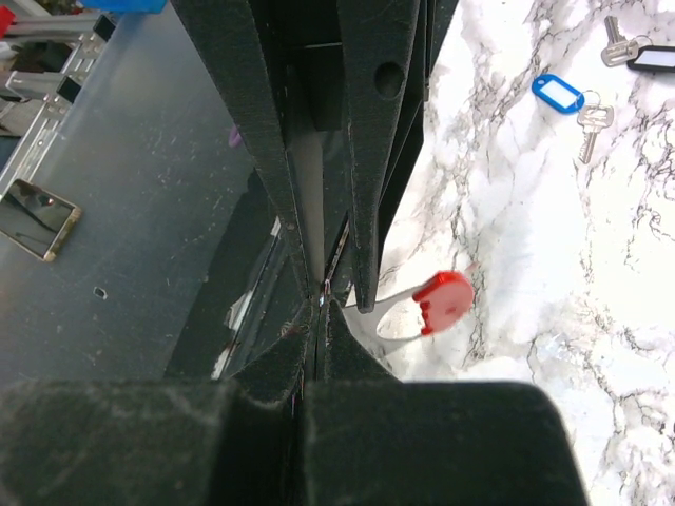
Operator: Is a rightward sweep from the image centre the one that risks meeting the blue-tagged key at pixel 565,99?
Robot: Yes.
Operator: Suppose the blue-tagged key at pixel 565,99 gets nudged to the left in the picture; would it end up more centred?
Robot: Yes.
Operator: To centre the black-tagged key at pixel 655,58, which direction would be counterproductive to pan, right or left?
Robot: Left.
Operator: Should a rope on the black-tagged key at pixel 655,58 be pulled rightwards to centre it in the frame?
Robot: No.
